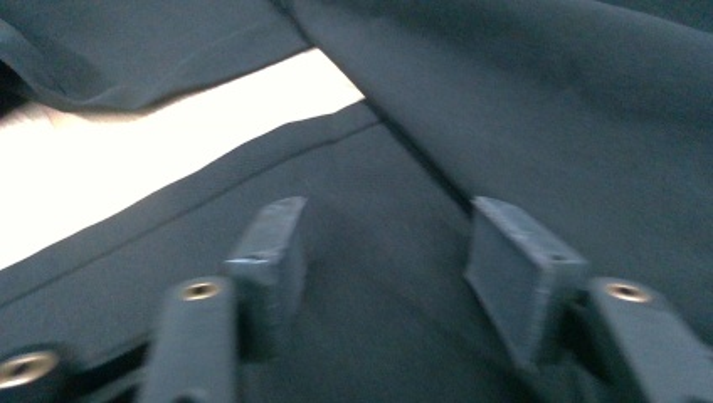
Prompt: Which of point <63, 279> and the trousers located at <545, 101> is at the greater distance from the camera?
Response: The trousers located at <545, 101>

Prompt: Give me the depth of point <621, 128>. A rough figure will do. Don't use digits.
Response: One hundred thirty-one millimetres

Prompt: Note to self: check how much farther point <205, 22> is from the camera than point <542, 118>. A rough figure will do. Don't use digits.
Response: Sixty millimetres

Prompt: what's the real distance the trousers located at <545, 101> to point <63, 279>
A rough figure will do. Don't use digits.
Response: One hundred seventy-five millimetres

Prompt: Find out if point <170, 123> is farther than 90 millimetres from the camera
(Y/N)
Response: Y

